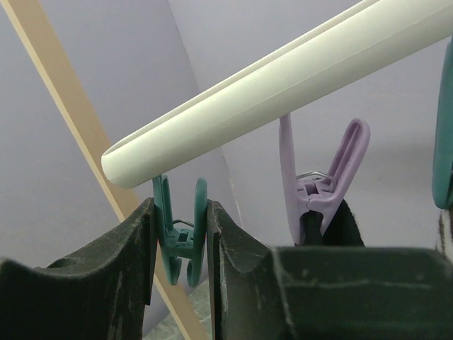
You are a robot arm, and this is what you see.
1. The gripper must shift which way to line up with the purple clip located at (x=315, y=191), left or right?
Right.
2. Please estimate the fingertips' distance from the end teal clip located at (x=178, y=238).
1.7 cm.
